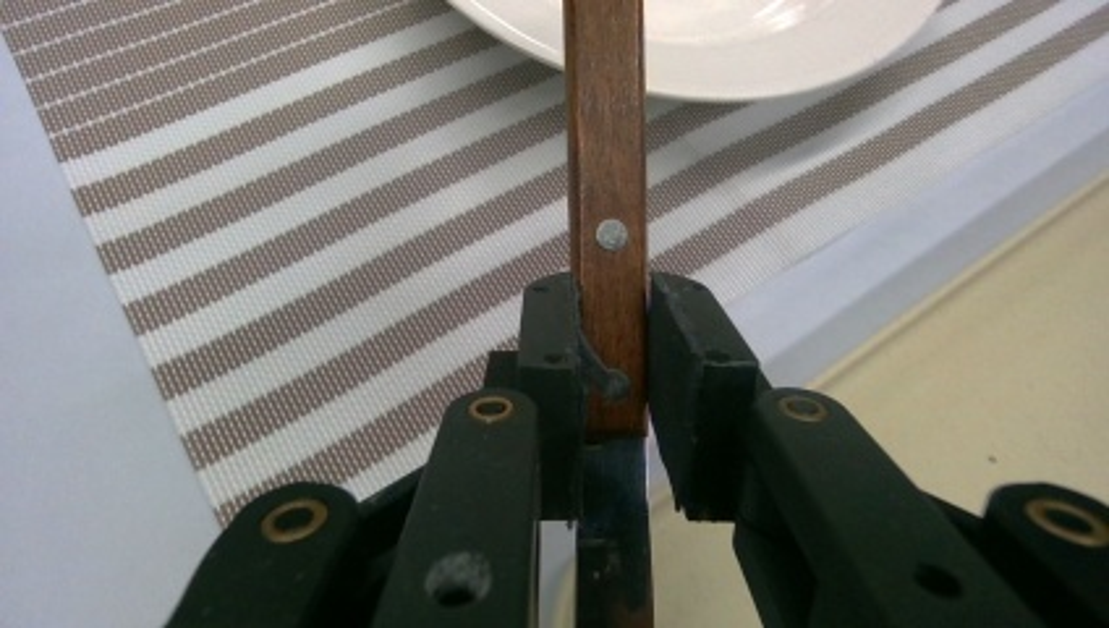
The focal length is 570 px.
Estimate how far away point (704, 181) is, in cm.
20.0
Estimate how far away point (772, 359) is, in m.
0.181
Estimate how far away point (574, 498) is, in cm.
8.0
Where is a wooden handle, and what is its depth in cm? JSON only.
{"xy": [610, 221], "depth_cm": 9.4}
